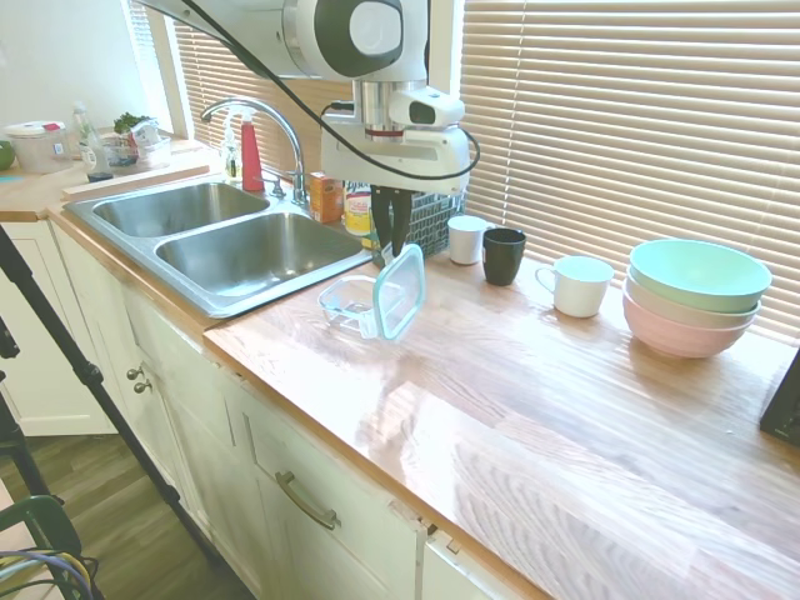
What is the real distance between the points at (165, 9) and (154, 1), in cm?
1.8
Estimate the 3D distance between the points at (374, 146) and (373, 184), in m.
0.049
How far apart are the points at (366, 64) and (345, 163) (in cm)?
17.1
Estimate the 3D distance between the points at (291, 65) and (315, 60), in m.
0.043
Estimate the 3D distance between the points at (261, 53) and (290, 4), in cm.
7.0
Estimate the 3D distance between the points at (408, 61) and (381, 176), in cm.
13.6
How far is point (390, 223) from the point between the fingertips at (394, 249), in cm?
3.9
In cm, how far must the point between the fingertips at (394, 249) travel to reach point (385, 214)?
5.5
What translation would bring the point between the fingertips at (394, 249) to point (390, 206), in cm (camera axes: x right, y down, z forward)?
-0.4, -5.1, -4.1
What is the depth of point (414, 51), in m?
0.530
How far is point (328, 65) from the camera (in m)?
0.461
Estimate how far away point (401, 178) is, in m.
0.598
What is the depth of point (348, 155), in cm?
62.4
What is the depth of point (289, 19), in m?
0.455
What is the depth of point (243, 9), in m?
0.488
